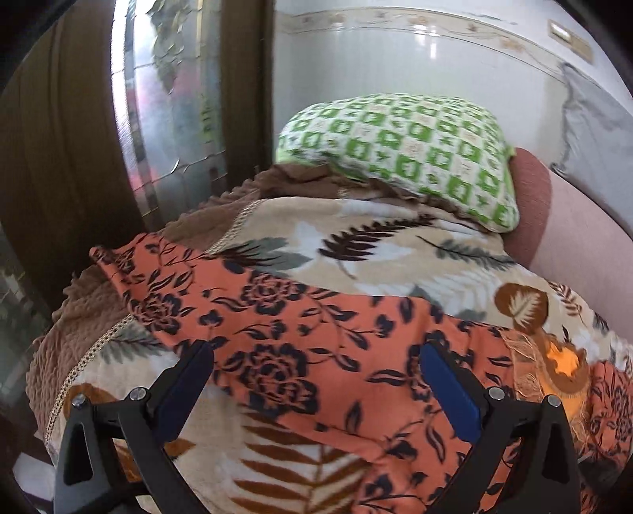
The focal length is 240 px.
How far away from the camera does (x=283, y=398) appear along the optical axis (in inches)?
7.04

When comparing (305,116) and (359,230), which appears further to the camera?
(305,116)

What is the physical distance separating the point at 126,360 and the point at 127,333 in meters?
0.036

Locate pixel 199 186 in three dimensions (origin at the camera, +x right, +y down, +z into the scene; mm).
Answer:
(-398, -298, 735)

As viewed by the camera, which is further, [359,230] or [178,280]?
[359,230]

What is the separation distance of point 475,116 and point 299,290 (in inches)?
20.21

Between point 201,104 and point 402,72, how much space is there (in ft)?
2.108

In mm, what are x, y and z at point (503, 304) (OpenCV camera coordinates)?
(274, 47, 274)

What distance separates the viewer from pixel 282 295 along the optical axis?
26.3 cm

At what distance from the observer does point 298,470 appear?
13.5cm

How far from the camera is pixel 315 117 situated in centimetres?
43.4

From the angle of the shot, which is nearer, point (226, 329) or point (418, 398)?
point (418, 398)

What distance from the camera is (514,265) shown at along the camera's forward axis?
355 millimetres

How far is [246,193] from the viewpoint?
427 millimetres

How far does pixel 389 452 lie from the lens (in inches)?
5.47

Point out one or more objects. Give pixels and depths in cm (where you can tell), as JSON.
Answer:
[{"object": "leaf-print blanket", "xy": [380, 245], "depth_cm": 33.6}, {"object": "lace neckline", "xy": [554, 364]}]

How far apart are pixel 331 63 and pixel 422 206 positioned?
700 mm

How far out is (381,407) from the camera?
172 millimetres
